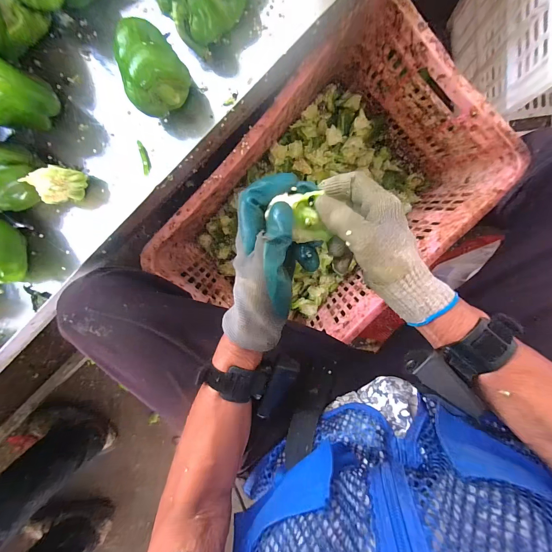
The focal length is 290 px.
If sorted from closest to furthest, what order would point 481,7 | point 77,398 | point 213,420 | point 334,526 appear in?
point 334,526, point 213,420, point 481,7, point 77,398

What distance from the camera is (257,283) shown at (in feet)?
0.871

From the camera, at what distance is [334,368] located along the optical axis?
409mm

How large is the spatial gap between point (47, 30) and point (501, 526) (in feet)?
2.100

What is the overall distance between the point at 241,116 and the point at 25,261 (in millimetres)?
344

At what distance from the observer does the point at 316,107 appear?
0.619 metres

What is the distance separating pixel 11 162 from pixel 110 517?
0.905 meters

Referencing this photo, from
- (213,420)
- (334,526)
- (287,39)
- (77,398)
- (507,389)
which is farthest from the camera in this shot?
(77,398)

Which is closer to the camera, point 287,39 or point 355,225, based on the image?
point 355,225

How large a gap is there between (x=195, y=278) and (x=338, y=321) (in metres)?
0.276

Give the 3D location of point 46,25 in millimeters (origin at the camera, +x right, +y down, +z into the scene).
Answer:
(-279, -305, 347)

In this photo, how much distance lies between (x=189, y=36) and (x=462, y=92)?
0.366m

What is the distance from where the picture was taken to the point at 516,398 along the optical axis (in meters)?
0.238

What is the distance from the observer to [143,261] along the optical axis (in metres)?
0.438

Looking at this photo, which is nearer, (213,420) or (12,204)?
(213,420)

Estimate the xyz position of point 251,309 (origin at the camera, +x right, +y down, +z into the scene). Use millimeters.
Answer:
(-23, 32, 276)

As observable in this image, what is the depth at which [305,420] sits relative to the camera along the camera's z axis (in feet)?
1.109

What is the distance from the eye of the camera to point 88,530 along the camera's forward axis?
28.57 inches

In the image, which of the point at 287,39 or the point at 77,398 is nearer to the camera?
the point at 287,39

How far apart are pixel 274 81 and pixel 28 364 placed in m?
0.928

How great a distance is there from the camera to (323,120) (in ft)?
2.007

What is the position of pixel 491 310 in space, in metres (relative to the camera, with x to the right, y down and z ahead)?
(0.251, 0.041, 0.333)

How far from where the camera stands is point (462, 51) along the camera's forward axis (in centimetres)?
56.2
